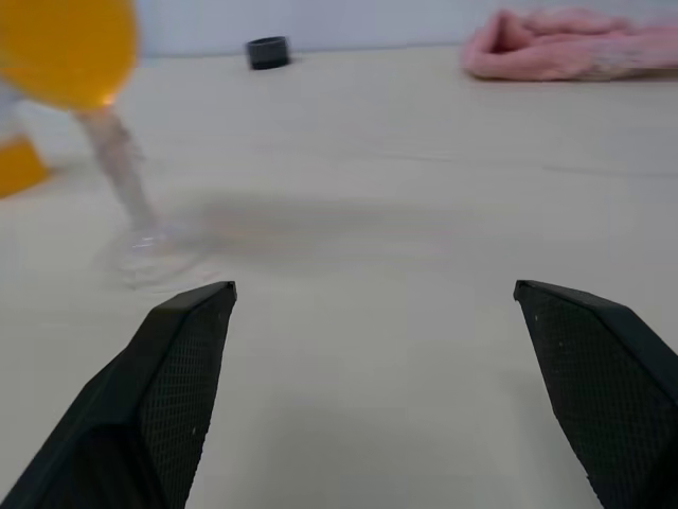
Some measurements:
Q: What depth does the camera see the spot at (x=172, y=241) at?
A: It's 25.7 centimetres away.
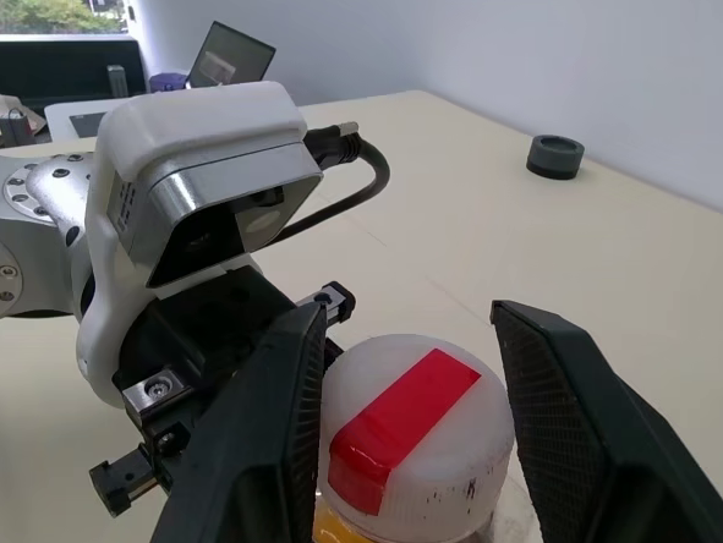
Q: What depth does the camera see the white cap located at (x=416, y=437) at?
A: It's 8.7 centimetres away.
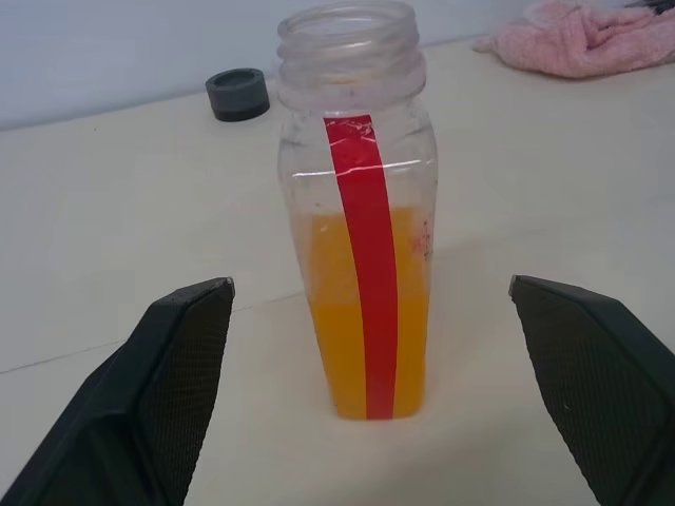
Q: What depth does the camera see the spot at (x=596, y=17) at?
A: It's 42.3 centimetres away.
